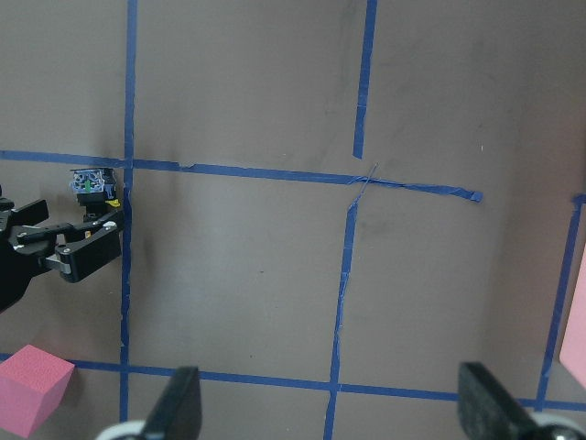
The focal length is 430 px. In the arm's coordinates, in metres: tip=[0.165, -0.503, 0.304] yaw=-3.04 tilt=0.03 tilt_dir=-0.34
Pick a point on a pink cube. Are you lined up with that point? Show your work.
Pink cube: at (35, 376)
Where the gripper would land: (315, 248)
Offset right in the picture: about -0.300 m
Offset up in the picture: about -0.127 m
Picture right, in the arm's axes = (cos(yaw), sin(yaw)) = (cos(-3.04), sin(-3.04)) = (-0.995, -0.101)
Picture up, in the arm's axes = (-sin(yaw), cos(yaw)) = (0.101, -0.995)
Move = offset right * picture right + offset up * picture up = -0.300 * (-0.995, -0.101) + (-0.127) * (0.101, -0.995) = (0.286, 0.157) m
New position = tip + move = (0.165, -0.503) + (0.286, 0.157) = (0.451, -0.346) m
Length of the move = sqrt(0.286^2 + 0.157^2) = 0.326 m
Lined up (within 0.02 m)? 0.326 >= 0.02, so no
